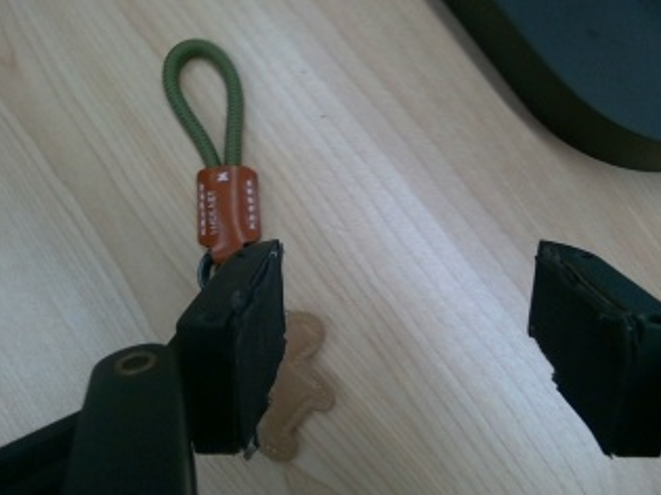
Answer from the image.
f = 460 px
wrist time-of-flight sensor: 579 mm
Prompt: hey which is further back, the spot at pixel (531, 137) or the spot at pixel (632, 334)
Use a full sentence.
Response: Comparing the spot at pixel (531, 137) with the spot at pixel (632, 334), the object at greater depth is the spot at pixel (531, 137).

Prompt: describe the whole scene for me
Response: A keychain with a green cord loop, a brown leather sleeve and a tan piece lies on a light wood-grain surface. Two black gripper jaws are open in the foreground, with the left one partly covering the tan piece. A dark tray-like object with a rounded corner is cut off at the top right.

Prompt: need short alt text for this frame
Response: Green cord keychain on a wooden surface

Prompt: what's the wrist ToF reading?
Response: The wrist time-of-flight sensor reads 579 mm.

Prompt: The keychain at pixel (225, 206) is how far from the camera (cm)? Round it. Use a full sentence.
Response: Looking through the camera, the keychain at pixel (225, 206) is about 19 cm away.

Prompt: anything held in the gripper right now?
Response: No, nothing held between the jaws

